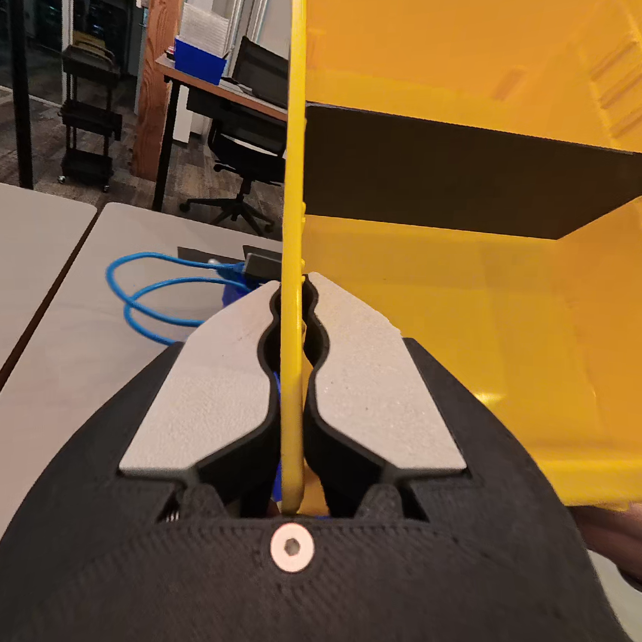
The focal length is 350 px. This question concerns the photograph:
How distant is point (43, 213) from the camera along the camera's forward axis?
542 millimetres

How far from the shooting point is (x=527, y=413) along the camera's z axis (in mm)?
199

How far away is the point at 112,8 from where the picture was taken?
3531mm

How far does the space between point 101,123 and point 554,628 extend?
2563 mm

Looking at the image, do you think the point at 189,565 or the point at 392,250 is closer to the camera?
the point at 189,565

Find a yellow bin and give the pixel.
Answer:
[462, 320]

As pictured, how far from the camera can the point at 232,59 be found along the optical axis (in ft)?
11.295

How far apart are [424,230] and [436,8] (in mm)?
143

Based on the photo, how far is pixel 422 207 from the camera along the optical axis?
0.200 meters

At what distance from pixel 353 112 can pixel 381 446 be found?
13.0 centimetres

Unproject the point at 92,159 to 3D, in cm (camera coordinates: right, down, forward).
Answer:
(-154.3, -109.2, 217.3)

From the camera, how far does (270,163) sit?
2.170 meters

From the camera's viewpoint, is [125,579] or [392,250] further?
[392,250]

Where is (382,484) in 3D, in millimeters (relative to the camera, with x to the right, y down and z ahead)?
(11, 29, 65)

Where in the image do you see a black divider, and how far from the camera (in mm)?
(485,181), 183 mm

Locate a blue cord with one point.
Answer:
(132, 300)

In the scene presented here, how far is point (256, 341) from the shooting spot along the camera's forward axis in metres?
0.092

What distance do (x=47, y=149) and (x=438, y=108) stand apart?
309.3 cm

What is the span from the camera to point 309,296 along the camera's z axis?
0.373 ft

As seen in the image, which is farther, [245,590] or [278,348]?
[278,348]
